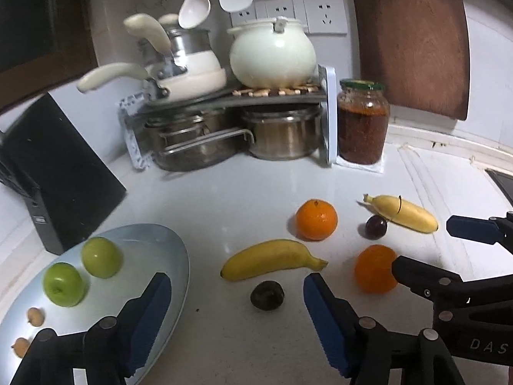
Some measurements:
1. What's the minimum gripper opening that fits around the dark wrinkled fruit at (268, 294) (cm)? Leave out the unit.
2.8
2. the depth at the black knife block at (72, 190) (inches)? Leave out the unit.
11.3
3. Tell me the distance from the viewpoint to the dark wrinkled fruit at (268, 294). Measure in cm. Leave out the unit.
18.6
